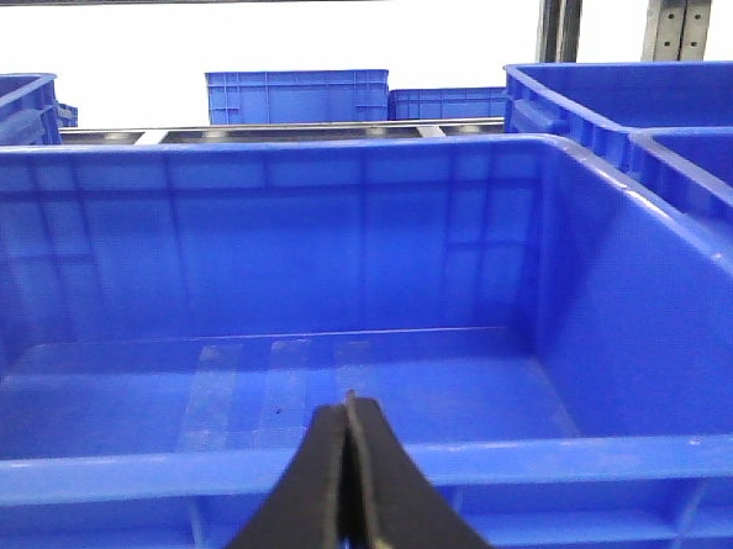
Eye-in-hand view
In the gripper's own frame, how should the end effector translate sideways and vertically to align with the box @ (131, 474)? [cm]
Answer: left: 6 / down: 3
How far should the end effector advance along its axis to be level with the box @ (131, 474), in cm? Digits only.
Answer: 3
